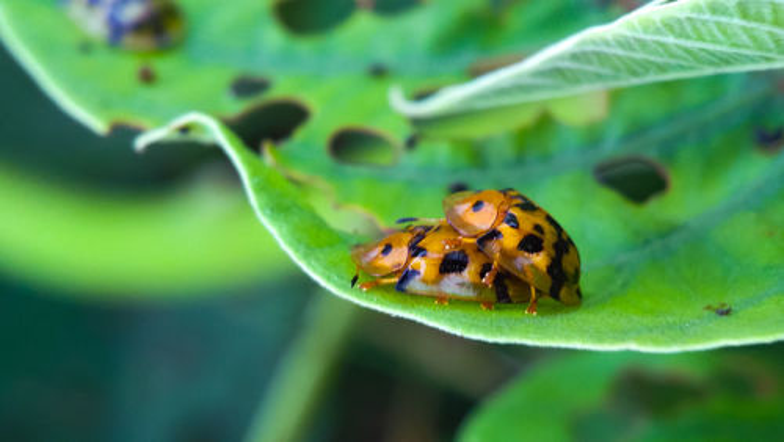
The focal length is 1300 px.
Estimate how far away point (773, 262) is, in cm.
7.9
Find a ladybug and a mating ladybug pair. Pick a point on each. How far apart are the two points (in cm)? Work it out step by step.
Ladybug: at (436, 267), depth ≈ 8.0 cm
Mating ladybug pair: at (479, 253), depth ≈ 8.2 cm
Difference across the image ≈ 0.3 cm
Depth difference = 8.2 − 8.0 = 0.2 cm
Distance = √(difference across the image² + depth difference²) = √(0.3² + 0.2²) = 0.4 cm
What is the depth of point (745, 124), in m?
0.090
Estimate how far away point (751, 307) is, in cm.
7.5
